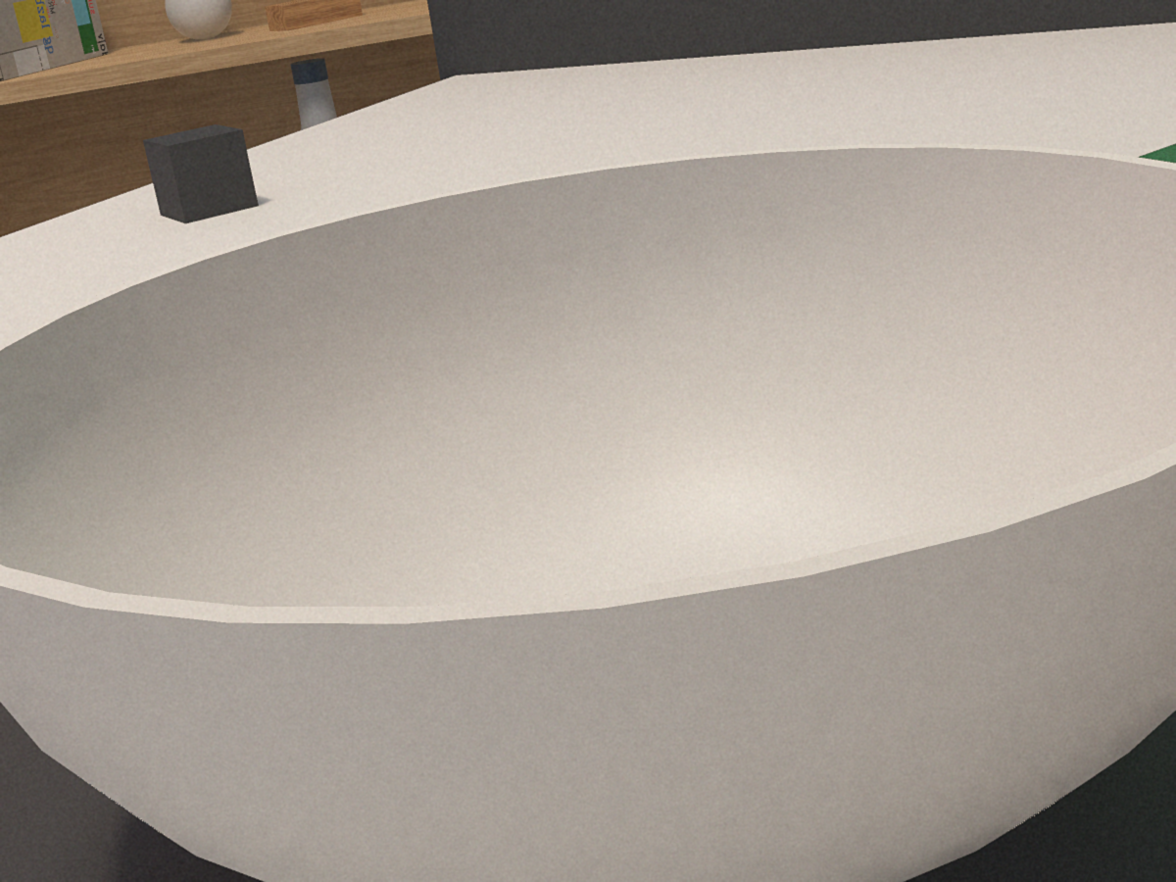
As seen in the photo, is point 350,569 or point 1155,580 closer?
point 1155,580

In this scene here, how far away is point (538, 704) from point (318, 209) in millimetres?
549

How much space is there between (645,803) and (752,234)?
17.2 centimetres

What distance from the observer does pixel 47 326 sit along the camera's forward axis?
9.58 inches

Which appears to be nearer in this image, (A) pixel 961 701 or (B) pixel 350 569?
(A) pixel 961 701

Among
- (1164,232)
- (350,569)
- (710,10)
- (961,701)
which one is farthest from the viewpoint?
(710,10)

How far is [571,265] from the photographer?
11.81 inches

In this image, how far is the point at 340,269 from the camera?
11.32 inches

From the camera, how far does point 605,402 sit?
0.975 ft

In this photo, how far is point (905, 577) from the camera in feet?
0.429

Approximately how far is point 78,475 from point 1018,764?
0.150 m

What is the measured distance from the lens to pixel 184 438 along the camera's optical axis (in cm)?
26.4

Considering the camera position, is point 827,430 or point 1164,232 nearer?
point 1164,232

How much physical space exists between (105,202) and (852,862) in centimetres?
65.9

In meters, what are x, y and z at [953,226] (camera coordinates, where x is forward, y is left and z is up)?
(0.276, -0.062, 0.036)

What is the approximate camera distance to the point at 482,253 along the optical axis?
0.976 ft

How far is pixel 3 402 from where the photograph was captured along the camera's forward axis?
0.755 feet

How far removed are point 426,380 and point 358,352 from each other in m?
0.013

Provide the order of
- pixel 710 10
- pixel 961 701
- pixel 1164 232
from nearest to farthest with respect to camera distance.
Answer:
pixel 961 701 → pixel 1164 232 → pixel 710 10

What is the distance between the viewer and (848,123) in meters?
0.674

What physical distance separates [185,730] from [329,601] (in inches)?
4.70

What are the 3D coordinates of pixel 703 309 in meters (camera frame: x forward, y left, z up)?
(0.298, -0.021, 0.024)

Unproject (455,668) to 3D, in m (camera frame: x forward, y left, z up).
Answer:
(0.132, 0.011, -0.019)
